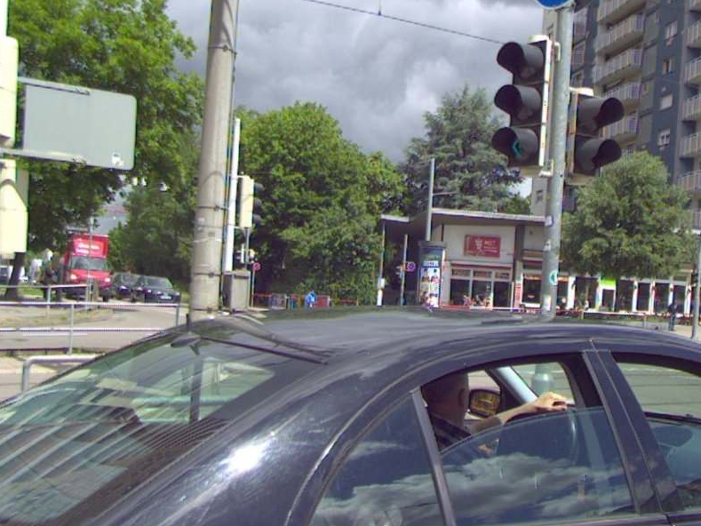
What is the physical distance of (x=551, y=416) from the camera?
354cm

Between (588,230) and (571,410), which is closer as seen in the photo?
(571,410)

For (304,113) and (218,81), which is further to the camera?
(304,113)

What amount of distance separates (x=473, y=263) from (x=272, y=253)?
14555 mm

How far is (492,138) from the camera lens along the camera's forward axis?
5.80 metres

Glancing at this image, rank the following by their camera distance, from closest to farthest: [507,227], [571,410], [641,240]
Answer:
1. [571,410]
2. [641,240]
3. [507,227]

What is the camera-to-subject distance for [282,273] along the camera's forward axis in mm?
60436

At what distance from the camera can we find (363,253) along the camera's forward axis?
57506 mm

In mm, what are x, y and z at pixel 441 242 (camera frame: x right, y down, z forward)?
(5931, -1272, 57384)

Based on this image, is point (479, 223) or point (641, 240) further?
point (479, 223)

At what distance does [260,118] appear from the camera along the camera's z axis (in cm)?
6310

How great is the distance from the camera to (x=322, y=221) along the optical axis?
58220 millimetres

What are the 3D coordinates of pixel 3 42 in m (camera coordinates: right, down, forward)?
(-2.11, -1.28, 5.30)

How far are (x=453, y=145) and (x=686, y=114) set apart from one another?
62.0 feet

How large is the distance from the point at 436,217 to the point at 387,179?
2182 cm

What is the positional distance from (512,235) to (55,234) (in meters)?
34.1

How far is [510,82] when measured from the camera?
19.5 ft

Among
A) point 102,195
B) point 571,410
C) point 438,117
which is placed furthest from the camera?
point 438,117

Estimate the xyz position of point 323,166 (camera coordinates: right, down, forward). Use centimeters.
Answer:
(-186, -643, 6104)

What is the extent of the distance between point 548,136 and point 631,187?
43.1 meters

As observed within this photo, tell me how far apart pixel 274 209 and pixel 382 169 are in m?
22.0

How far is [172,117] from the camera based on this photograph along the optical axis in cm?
3063

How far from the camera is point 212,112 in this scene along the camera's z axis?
10163 mm
